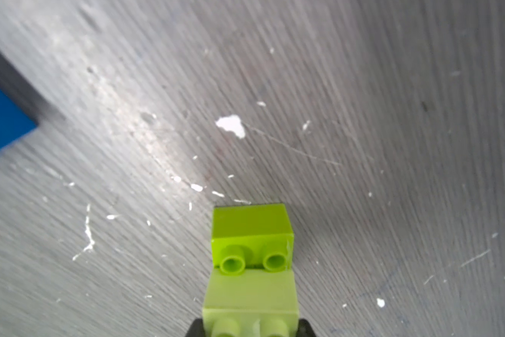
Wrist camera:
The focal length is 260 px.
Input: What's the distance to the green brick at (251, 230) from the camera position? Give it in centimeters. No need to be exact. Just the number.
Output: 10
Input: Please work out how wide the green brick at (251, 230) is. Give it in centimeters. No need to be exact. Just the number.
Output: 3
